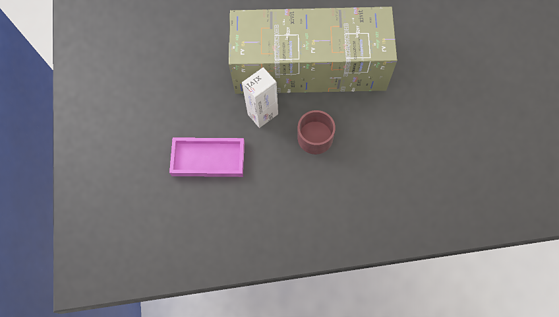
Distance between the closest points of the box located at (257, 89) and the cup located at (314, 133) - 4.1 centimetres
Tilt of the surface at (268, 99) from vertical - 0°
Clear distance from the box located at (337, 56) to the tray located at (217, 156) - 8.0 centimetres
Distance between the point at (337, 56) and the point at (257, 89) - 12.4 centimetres
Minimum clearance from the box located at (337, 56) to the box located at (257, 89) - 1.3 centimetres
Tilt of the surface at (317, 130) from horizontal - 0°
